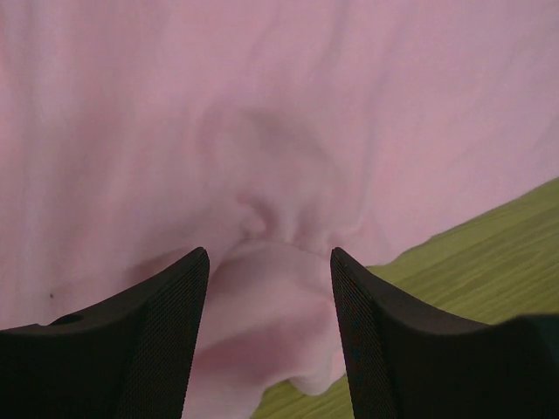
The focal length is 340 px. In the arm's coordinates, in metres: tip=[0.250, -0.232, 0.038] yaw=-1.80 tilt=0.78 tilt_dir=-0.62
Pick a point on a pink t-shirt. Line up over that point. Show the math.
Pink t-shirt: at (274, 133)
Going straight down, the gripper lands at: (250, 236)
Gap right in the image ≈ 0.013 m
Gap up in the image ≈ 0.052 m
Image right, in the arm's axes = (cos(yaw), sin(yaw)) = (cos(-1.80), sin(-1.80)) = (-0.227, -0.974)
Image up, in the arm's axes = (-sin(yaw), cos(yaw)) = (0.974, -0.227)
Move = gap right · image right + gap up · image up = 0.013 · (-0.227, -0.974) + 0.052 · (0.974, -0.227) = (0.048, -0.024) m
Goal = tip + move = (0.250, -0.232) + (0.048, -0.024) = (0.298, -0.256) m
Distance to move = √(0.048² + (-0.024)²) = 0.054 m
Already lined up (within 0.02 m)? 0.054 ≥ 0.02, so no
